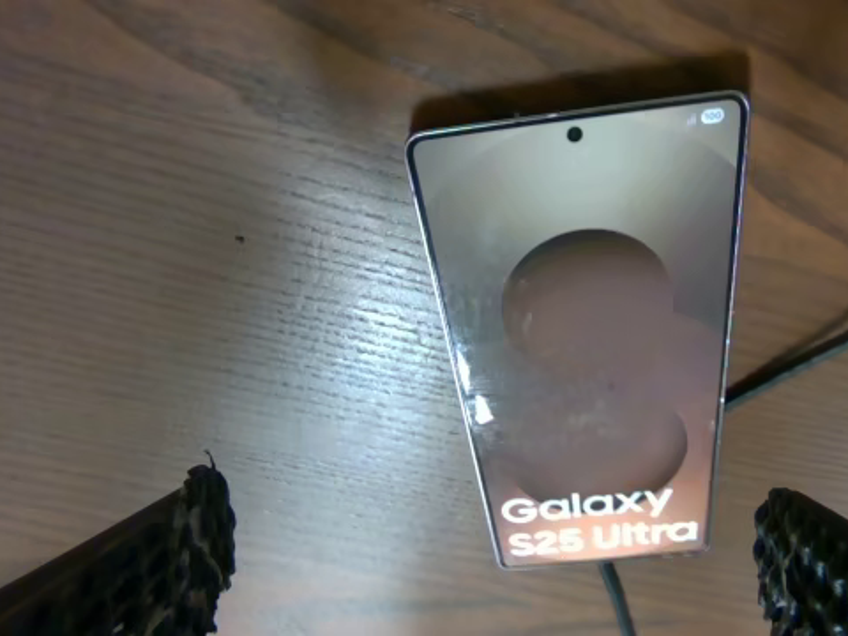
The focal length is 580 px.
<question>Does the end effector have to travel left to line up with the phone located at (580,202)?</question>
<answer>nope</answer>
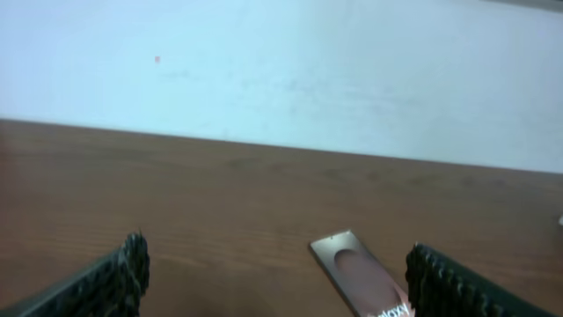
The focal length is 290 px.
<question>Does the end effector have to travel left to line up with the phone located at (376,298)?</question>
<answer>nope</answer>
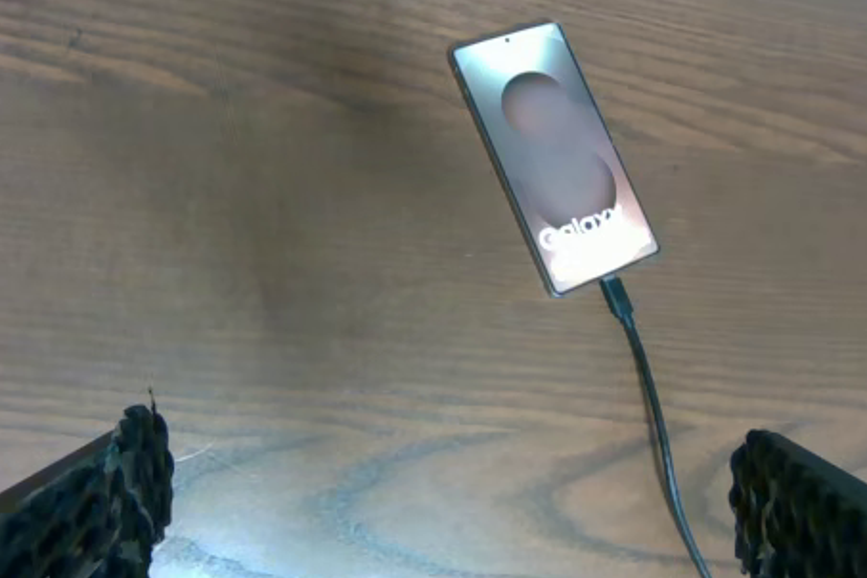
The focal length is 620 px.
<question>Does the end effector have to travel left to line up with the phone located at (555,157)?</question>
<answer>nope</answer>
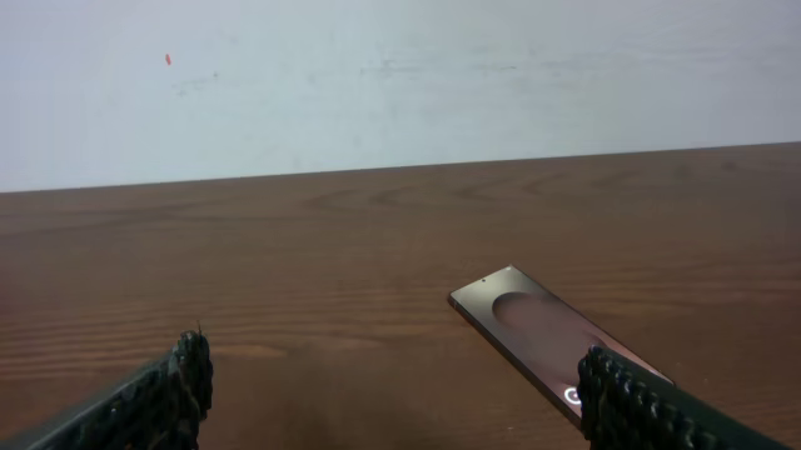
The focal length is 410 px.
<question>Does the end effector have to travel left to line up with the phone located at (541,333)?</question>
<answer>nope</answer>
